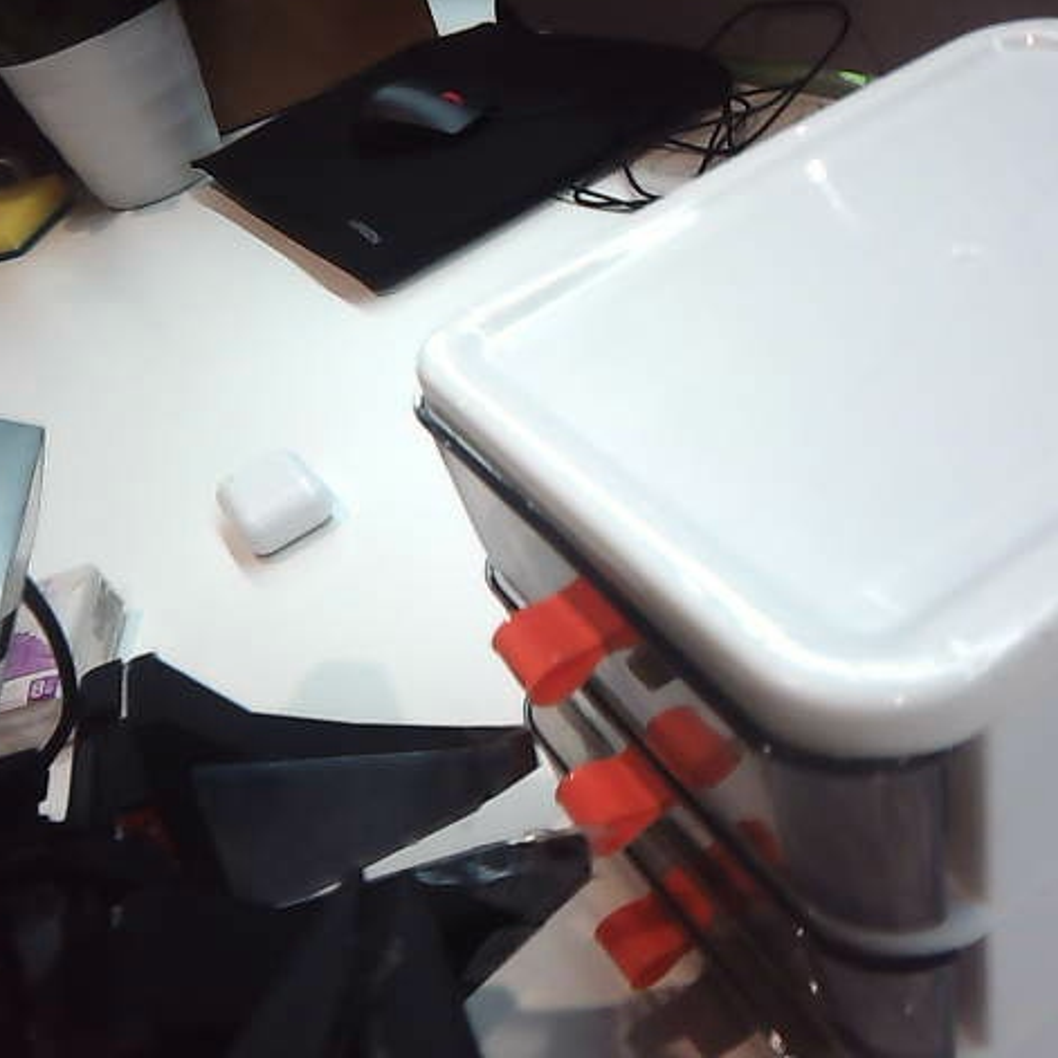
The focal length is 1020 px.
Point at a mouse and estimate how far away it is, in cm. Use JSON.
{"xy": [405, 113], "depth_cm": 70.3}
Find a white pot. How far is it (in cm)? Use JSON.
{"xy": [120, 97], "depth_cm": 82.3}
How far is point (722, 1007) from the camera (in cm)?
24.7
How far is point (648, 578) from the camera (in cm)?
14.0
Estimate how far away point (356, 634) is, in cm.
38.7
